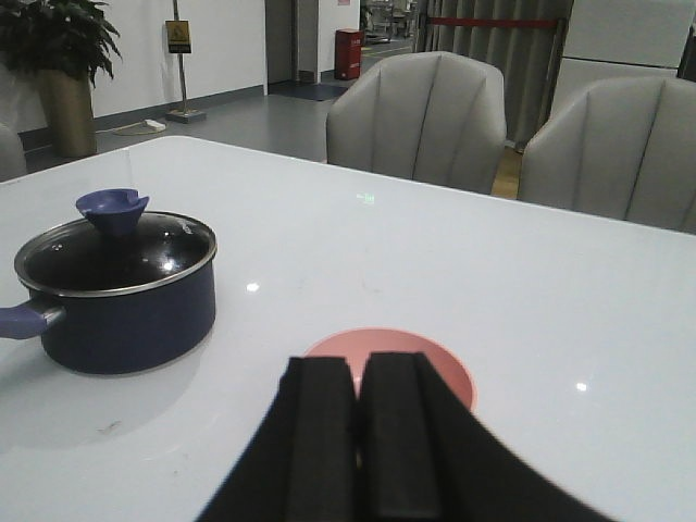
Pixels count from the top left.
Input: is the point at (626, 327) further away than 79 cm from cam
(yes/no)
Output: no
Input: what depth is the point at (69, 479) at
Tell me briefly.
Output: I'd say 37.9 cm.
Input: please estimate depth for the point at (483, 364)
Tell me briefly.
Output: 51.1 cm.
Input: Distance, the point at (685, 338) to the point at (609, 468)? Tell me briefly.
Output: 23.6 cm
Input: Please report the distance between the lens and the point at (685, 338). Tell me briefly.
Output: That's 56.6 cm.
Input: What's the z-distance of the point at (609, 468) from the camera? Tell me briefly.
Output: It's roughly 40.6 cm from the lens.
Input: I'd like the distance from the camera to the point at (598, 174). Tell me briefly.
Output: I'd estimate 122.4 cm.
